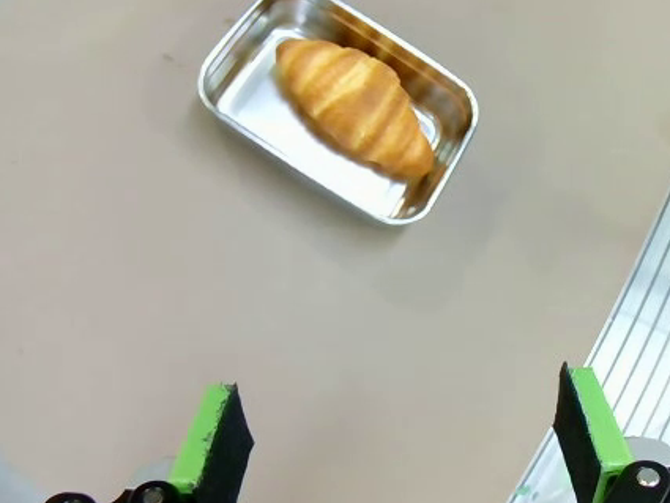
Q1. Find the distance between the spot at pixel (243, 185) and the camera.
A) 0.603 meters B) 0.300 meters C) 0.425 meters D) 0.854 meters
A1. C

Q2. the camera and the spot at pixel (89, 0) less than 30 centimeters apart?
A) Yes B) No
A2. B

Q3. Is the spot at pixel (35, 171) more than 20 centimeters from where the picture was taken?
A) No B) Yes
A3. B

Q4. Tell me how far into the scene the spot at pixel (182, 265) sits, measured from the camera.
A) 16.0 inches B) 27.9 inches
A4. A

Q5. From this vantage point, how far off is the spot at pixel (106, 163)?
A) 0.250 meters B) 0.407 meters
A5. B

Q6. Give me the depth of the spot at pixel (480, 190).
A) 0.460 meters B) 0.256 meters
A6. A

